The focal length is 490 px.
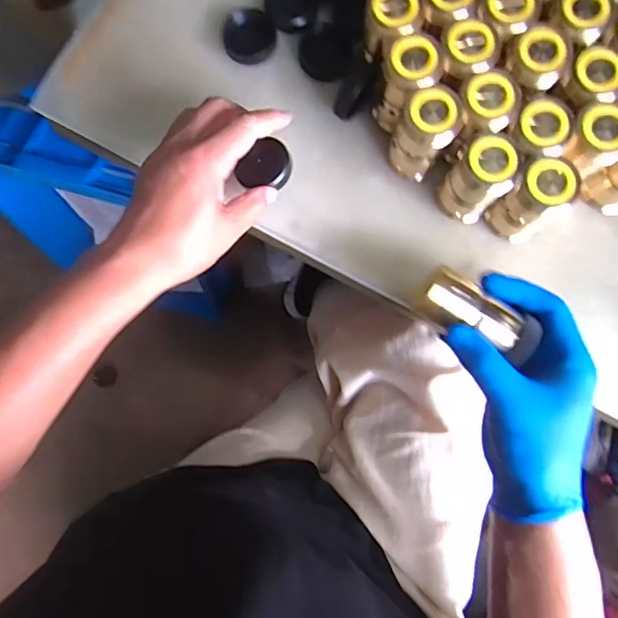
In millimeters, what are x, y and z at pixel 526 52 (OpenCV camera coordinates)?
(150, -177, 344)

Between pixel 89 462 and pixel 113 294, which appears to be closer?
pixel 113 294

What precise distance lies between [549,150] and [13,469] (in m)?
0.428

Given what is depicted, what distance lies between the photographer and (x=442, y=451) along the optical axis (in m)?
0.432

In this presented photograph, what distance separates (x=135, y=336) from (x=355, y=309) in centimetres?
74.7

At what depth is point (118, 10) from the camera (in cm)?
42.0

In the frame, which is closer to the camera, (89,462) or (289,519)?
(289,519)

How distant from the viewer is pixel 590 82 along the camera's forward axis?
0.341 m

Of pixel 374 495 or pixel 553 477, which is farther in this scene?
pixel 374 495

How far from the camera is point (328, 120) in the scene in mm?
414

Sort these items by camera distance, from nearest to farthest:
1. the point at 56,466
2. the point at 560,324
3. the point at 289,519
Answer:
the point at 560,324, the point at 289,519, the point at 56,466

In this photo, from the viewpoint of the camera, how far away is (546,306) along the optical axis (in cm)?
33.4

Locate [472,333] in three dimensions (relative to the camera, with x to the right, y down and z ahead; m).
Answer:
(0.107, 0.016, 0.324)

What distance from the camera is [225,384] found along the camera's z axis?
1.132 meters

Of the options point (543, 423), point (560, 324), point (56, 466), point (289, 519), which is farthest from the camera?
point (56, 466)

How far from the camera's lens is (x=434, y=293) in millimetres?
326

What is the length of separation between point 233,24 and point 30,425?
13.61 inches

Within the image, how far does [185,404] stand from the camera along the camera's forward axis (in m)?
1.139

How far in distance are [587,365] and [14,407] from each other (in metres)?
0.364

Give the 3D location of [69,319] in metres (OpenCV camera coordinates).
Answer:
(-0.149, 0.007, 0.304)

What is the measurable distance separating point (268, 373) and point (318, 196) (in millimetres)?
749

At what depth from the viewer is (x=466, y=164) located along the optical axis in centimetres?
34.2

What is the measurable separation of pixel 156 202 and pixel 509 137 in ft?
0.805
